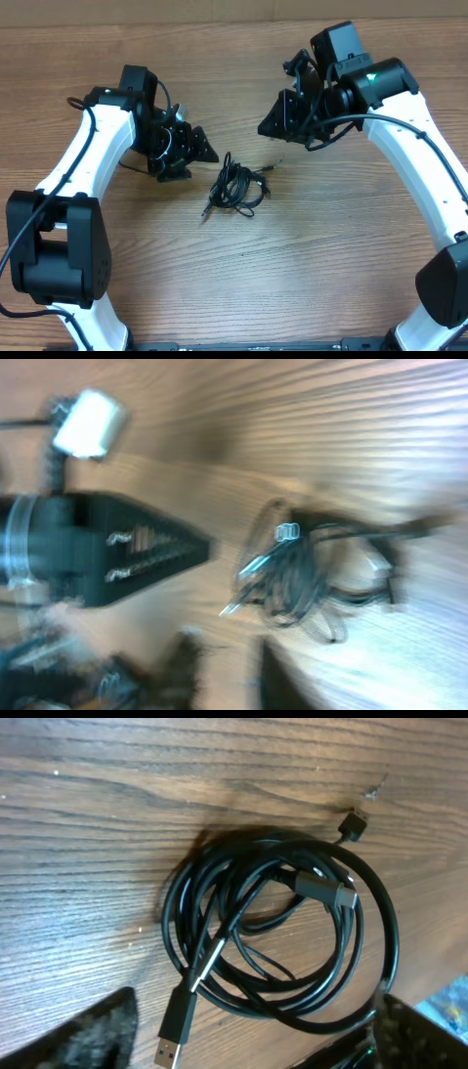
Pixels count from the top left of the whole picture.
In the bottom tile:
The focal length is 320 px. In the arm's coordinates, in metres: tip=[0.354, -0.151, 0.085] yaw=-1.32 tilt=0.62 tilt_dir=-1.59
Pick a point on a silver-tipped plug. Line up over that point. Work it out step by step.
Silver-tipped plug: pixel (173, 1045)
Where the gripper would land: (150, 869)
Offset right in the image ≈ -0.020 m, after correcting for the viewing angle (in raw pixels, the point is right of the landing spot)
Offset up in the image ≈ -0.068 m
Image right, in the arm's axes = (cos(yaw), sin(yaw)) = (cos(-1.32), sin(-1.32)) = (0.248, -0.969)
Image up, in the arm's axes = (-sin(yaw), cos(yaw)) = (0.969, 0.248)
Move = offset right * image right + offset up * image up = -0.020 * (0.248, -0.969) + (-0.068) * (0.969, 0.248) = (-0.071, 0.003) m
Target = tip + move = (0.354, -0.151) + (-0.071, 0.003) = (0.283, -0.148) m
Length of the move = sqrt((-0.071)^2 + 0.003^2) = 0.071 m
Already lined up (within 0.02 m)? 0.071 >= 0.02, so no
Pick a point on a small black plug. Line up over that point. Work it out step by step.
Small black plug: pixel (357, 822)
Where the gripper would land: (150, 869)
Offset right in the image ≈ 0.139 m
Offset up in the image ≈ -0.002 m
Image right, in the arm's axes = (cos(yaw), sin(yaw)) = (cos(-1.32), sin(-1.32)) = (0.248, -0.969)
Image up, in the arm's axes = (-sin(yaw), cos(yaw)) = (0.969, 0.248)
Move = offset right * image right + offset up * image up = 0.139 * (0.248, -0.969) + (-0.002) * (0.969, 0.248) = (0.033, -0.135) m
Target = tip + move = (0.354, -0.151) + (0.033, -0.135) = (0.387, -0.286) m
Length of the move = sqrt(0.033^2 + (-0.135)^2) = 0.139 m
Already lined up (within 0.02 m)? 0.139 >= 0.02, so no
